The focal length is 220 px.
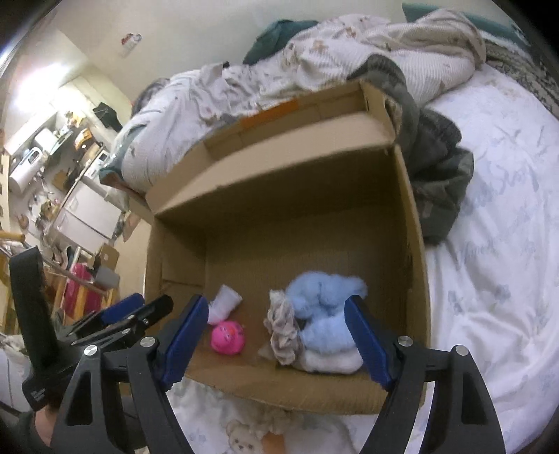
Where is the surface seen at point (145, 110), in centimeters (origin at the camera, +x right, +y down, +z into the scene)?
(-53.0, -52.8, 62.0)

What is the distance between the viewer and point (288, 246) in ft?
0.86

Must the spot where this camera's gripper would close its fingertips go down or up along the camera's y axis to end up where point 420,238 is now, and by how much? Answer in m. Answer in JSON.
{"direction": "up", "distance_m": 0.039}

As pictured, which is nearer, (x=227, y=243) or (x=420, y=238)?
(x=420, y=238)

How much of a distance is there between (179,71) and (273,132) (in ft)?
4.87

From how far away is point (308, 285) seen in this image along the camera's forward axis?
0.19 m

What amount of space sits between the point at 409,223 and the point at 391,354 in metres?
0.10

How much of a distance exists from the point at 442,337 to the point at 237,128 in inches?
15.97

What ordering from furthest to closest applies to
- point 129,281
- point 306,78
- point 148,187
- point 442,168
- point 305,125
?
point 129,281, point 148,187, point 306,78, point 305,125, point 442,168

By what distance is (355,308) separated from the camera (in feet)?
0.31

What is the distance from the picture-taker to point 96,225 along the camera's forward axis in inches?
74.63

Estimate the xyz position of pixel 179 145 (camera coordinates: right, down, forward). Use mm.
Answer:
(-241, -237, 449)

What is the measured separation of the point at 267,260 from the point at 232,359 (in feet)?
0.44

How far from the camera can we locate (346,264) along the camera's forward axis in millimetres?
222

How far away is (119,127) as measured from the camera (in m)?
2.21

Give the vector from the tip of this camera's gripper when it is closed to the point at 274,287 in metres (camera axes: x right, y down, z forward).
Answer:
(-0.006, 0.019, 0.128)

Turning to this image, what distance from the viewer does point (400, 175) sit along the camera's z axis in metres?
0.13

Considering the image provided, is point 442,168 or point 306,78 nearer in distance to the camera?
point 442,168

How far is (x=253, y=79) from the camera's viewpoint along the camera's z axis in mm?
658

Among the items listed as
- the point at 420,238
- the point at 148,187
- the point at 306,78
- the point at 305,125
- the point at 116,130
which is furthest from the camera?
the point at 116,130

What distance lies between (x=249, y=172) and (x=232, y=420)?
11.55 inches

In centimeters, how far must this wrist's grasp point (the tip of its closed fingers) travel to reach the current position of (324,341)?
7.4

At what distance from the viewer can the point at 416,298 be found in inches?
4.95

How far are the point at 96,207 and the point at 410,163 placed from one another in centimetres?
296.0

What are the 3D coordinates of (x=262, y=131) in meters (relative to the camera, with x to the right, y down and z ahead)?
(-0.025, -0.178, 0.314)

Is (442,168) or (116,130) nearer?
(442,168)

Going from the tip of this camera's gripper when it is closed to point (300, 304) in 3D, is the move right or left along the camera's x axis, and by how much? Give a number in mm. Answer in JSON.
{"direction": "right", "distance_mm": 20}
